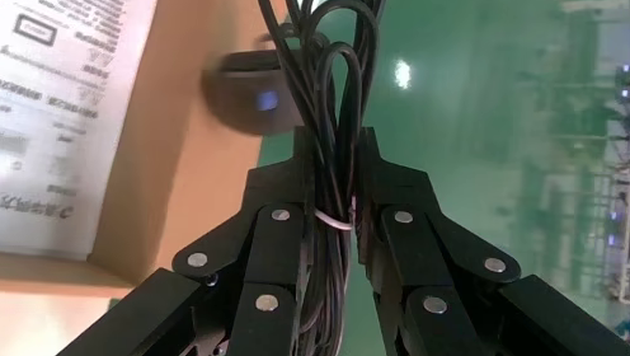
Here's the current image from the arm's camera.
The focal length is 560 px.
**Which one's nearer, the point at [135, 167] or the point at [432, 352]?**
the point at [432, 352]

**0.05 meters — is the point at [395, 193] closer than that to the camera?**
no

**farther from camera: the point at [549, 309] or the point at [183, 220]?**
the point at [183, 220]

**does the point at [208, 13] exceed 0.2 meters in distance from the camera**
yes

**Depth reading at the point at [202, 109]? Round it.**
0.30 meters

